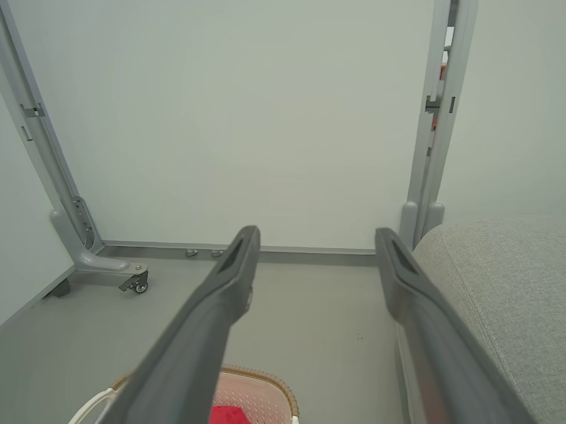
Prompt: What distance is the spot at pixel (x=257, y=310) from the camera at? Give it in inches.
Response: 28.6 in

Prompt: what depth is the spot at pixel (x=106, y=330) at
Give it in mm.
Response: 712 mm

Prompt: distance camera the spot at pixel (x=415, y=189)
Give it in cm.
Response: 69.2 cm

